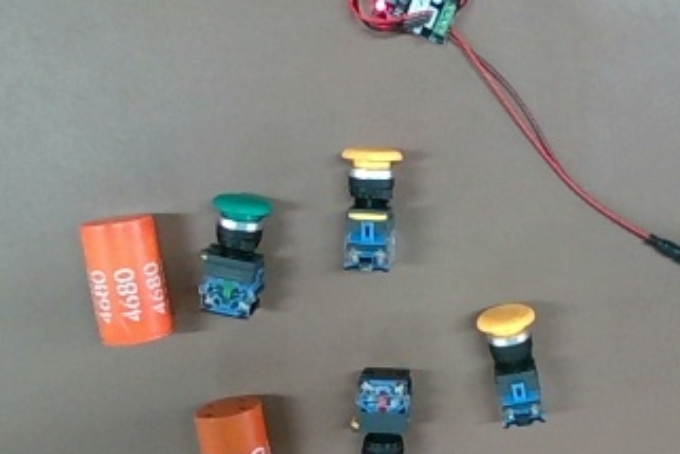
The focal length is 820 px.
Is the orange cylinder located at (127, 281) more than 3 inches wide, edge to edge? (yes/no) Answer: No
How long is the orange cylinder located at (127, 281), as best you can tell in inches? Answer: 3.2
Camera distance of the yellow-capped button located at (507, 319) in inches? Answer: 21.2
